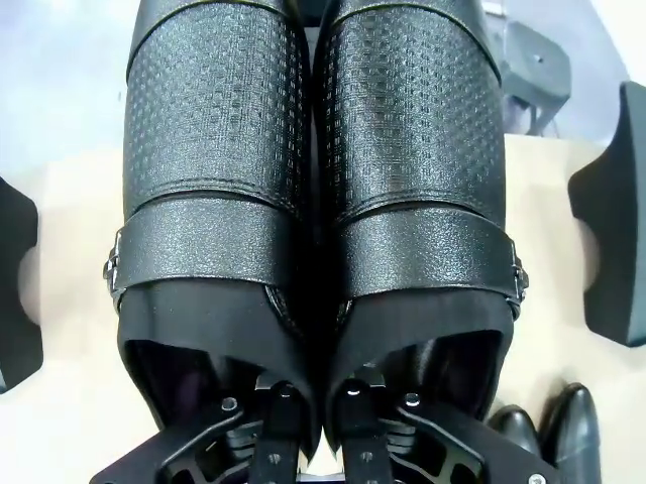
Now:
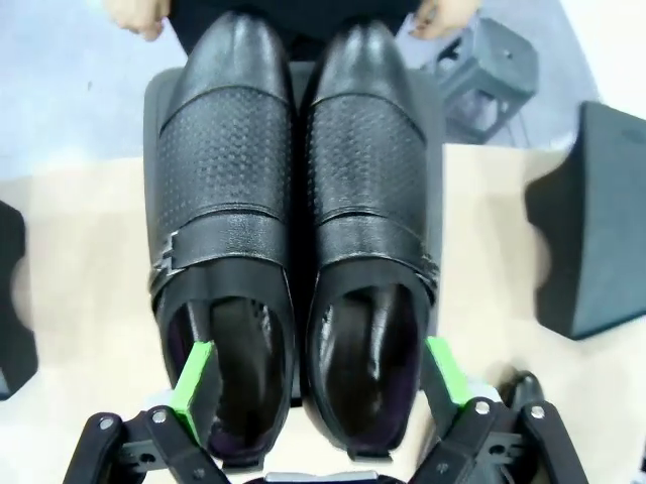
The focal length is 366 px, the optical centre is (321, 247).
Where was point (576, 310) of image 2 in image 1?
[632, 314]
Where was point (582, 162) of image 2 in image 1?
[630, 146]
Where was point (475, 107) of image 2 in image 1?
[510, 116]
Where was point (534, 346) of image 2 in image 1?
[583, 354]
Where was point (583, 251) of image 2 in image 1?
[636, 244]
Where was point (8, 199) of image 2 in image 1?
[21, 189]
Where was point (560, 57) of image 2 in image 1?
[591, 64]
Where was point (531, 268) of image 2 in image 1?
[579, 268]
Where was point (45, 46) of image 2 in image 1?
[75, 57]
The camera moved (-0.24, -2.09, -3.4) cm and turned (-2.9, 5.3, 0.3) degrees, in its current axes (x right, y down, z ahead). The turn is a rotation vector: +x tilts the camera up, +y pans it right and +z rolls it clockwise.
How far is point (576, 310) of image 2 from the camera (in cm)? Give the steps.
Match in image 1: (632, 314)
Lens distortion: too large to triangulate
Depth ~ 31.0 cm
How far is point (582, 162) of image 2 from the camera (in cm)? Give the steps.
Match in image 1: (630, 146)
Lens distortion: too large to triangulate
Depth ~ 28.6 cm
